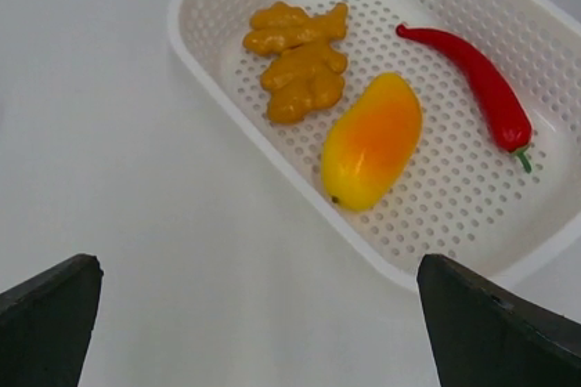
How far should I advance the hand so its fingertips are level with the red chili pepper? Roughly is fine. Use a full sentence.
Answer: Projected onto the approach axis, the distance from the fingertips to the red chili pepper comes to 236 mm.
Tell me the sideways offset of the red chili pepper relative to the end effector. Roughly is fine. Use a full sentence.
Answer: The left/right displacement of the red chili pepper relative to the tool tip is 195 mm right.
